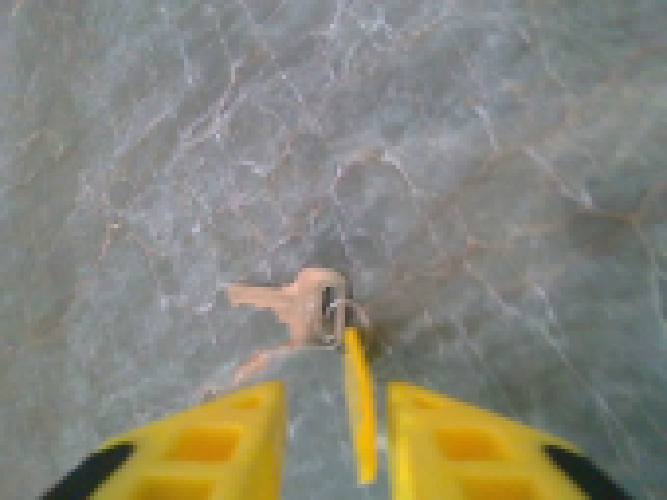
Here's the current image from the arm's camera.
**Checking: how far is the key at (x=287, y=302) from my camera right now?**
5.3 inches

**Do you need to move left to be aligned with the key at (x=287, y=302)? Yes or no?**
Yes

